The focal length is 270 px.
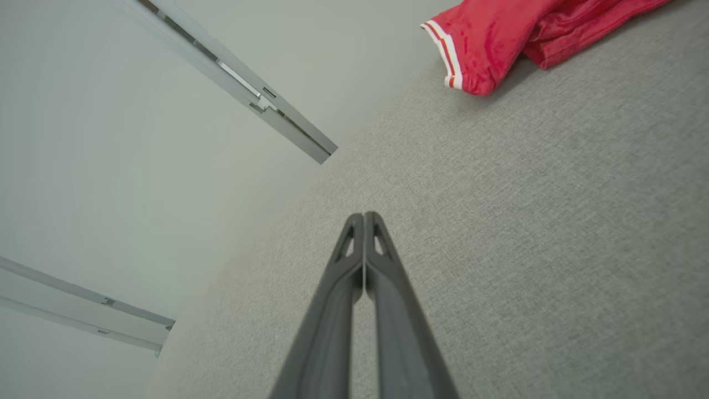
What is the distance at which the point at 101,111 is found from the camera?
0.66 m

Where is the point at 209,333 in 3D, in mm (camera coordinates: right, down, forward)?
(-214, 204, 405)

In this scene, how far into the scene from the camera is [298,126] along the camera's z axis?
0.75 metres

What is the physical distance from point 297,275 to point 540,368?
235 mm

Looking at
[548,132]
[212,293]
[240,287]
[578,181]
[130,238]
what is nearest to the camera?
[578,181]

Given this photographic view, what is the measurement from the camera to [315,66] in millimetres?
666

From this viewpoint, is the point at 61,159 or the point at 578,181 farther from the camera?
the point at 61,159

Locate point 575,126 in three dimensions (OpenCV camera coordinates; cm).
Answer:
(14.5, -4.6, 17.5)

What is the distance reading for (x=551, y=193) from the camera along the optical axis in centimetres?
16.5

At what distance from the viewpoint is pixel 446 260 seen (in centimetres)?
19.0

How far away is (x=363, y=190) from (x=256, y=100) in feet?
1.72

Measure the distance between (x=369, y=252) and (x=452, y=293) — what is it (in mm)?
119

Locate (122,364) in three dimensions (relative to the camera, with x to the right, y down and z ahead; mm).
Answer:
(-859, 625, 979)

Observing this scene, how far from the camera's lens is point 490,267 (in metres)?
0.17

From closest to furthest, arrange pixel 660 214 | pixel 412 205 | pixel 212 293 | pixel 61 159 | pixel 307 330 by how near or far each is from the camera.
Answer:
pixel 307 330 → pixel 660 214 → pixel 412 205 → pixel 212 293 → pixel 61 159

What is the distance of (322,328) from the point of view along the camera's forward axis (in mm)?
61

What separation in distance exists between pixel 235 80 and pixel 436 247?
0.66 metres

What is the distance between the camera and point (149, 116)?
68.4 centimetres

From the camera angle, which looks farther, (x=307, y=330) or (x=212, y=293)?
(x=212, y=293)

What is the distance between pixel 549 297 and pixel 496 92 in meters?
0.18

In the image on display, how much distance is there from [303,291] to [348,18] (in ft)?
1.99

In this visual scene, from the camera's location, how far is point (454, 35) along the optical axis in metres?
0.27

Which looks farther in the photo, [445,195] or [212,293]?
[212,293]
